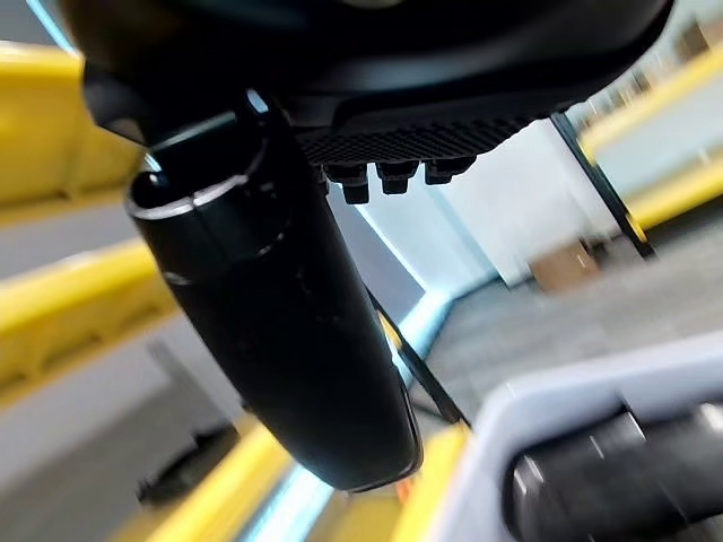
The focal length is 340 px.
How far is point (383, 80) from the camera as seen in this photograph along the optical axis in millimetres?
53

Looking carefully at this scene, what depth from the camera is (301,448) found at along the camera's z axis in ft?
0.261

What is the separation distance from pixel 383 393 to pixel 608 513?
36.1cm

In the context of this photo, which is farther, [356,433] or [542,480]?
[542,480]

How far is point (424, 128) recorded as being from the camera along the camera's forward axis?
6.6cm

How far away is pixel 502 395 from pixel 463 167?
421 millimetres

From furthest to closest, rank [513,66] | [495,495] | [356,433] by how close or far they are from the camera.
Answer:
1. [495,495]
2. [356,433]
3. [513,66]

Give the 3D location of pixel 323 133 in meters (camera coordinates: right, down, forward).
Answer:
(-0.007, -0.028, 0.066)

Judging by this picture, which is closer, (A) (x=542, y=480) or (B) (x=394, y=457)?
(B) (x=394, y=457)

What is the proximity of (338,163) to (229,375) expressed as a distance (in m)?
0.053

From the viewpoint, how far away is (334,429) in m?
0.077

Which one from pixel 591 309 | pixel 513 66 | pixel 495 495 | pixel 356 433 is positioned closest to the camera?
pixel 513 66

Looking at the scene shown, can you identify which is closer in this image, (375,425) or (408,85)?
(408,85)

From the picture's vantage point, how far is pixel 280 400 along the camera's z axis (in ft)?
0.232

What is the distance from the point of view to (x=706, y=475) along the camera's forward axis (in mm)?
263

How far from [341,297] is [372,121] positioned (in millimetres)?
33

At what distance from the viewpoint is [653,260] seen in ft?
4.019

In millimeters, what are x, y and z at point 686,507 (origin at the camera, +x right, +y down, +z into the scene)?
(261, 182, 268)

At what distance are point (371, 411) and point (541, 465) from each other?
396mm

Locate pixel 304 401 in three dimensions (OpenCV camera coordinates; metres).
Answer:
(-0.012, 0.025, 0.072)

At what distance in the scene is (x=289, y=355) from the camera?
0.065 metres

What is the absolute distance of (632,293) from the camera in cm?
117.1

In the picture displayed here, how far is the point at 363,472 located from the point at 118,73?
0.092m
